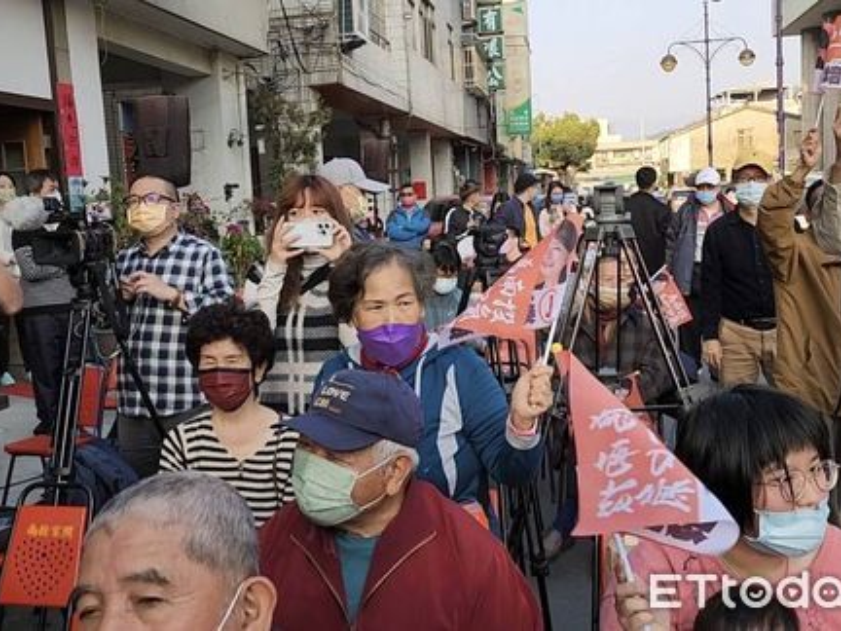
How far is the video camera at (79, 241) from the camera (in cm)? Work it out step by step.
Edges: (34, 238), (115, 238)
Physical size ≈ 30.8 cm
Size in the image = 115 - 34 = 81 px
Focal length ≈ 950 px
Distance from the camera = focal length * physical size / size in the image = 950 * 30.8 / 81 = 361.2 cm
